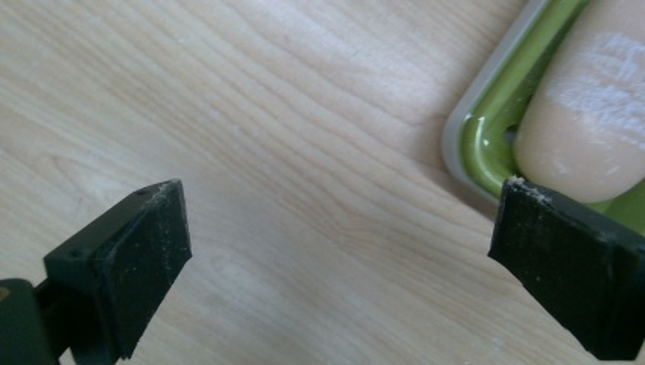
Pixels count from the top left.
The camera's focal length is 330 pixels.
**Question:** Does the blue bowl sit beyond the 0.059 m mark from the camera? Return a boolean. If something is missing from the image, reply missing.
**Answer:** missing

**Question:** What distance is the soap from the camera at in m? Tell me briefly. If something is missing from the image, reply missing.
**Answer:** About 0.127 m from the camera.

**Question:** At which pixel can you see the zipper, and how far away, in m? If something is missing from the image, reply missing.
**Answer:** missing

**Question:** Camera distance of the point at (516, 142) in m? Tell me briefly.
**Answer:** Looks like 0.137 m.

